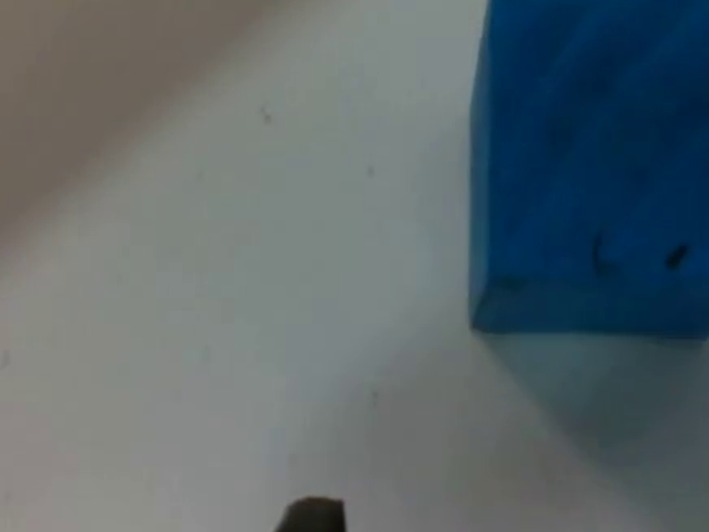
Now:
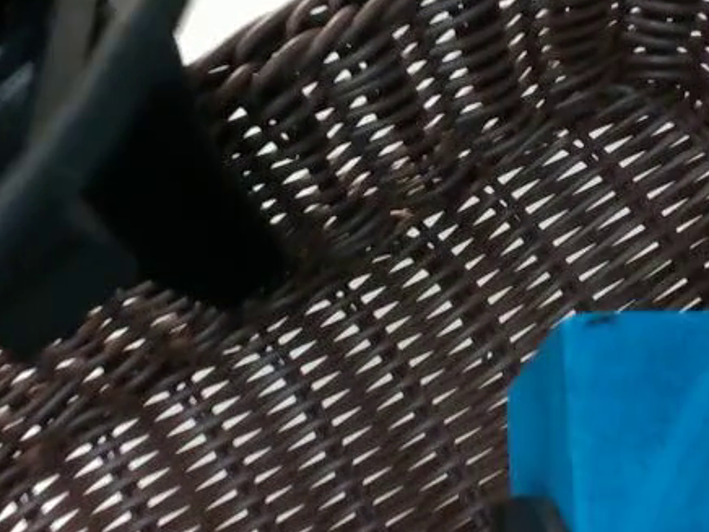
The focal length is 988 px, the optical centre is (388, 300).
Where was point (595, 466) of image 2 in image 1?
moved
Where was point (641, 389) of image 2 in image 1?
moved
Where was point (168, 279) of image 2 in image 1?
out of view
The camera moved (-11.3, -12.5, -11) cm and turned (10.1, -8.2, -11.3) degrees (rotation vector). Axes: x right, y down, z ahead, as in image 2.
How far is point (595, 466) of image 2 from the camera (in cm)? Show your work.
Same point in image 1: it moved, so can't triangulate
Depth ≈ 10.0 cm
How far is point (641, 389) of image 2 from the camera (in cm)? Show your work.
Same point in image 1: it moved, so can't triangulate
Depth ≈ 10.2 cm
